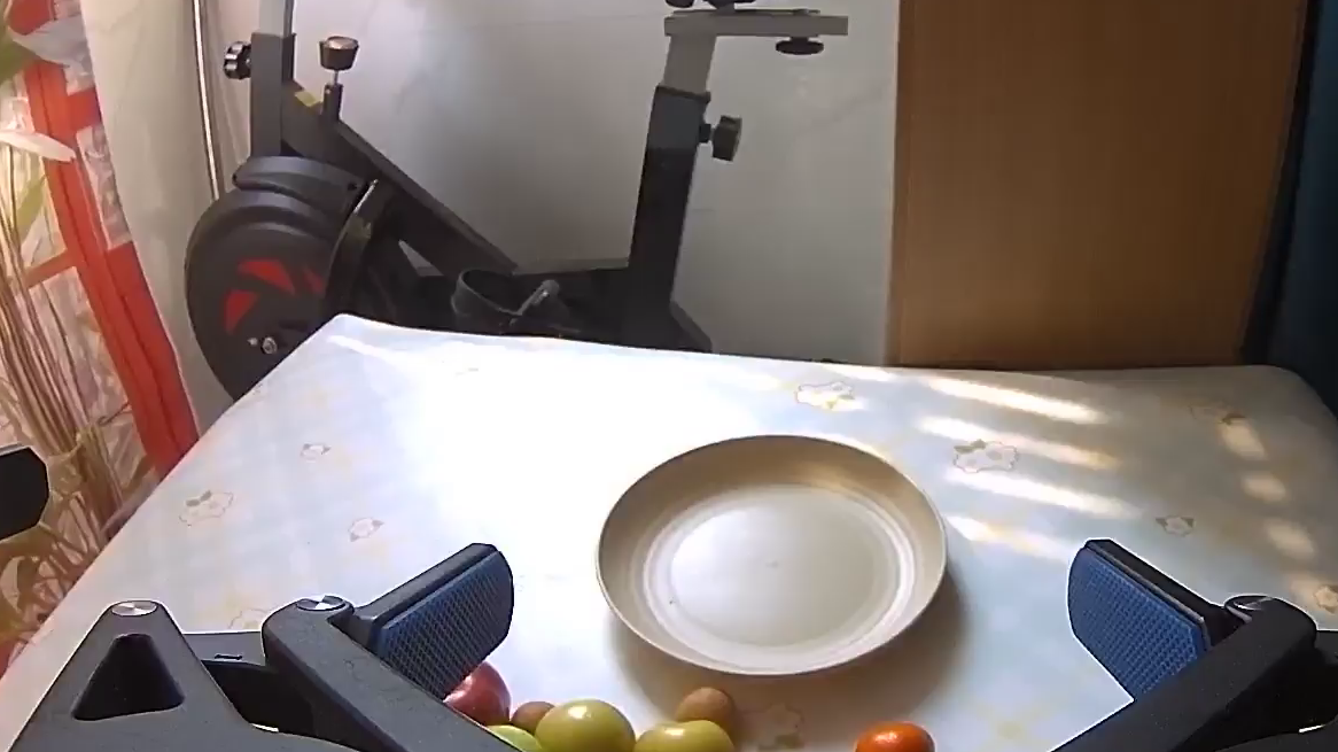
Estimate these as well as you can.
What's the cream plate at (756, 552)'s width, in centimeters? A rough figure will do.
Best guess: 19 centimeters.
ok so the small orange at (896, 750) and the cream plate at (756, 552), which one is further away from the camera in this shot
My answer is the cream plate.
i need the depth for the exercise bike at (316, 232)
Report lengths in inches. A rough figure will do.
Approximately 41 inches.
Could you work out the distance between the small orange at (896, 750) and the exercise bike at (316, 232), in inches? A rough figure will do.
Approximately 41 inches.
